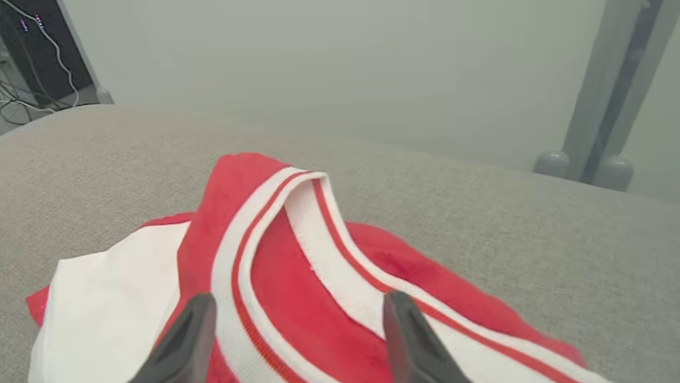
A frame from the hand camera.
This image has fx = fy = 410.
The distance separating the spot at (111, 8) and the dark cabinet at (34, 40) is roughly 38.8 inches.
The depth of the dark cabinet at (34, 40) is 59.6 inches.
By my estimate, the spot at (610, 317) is 7.8 inches from the camera.
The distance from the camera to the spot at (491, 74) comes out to 22.8 inches.
